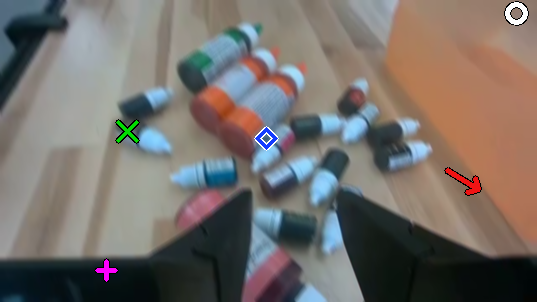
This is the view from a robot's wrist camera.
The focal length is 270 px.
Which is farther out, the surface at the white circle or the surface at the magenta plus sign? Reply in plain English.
That would be the surface at the white circle.

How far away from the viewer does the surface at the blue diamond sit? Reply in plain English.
Roughly 8.6 in.

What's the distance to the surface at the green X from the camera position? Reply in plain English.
It's roughly 8.5 in from the lens.

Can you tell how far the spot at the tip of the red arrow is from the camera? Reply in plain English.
Around 8.6 in.

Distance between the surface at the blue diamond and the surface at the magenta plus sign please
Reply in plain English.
My estimate is 7.3 in.

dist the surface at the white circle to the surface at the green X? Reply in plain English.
It comes to 18.3 in.

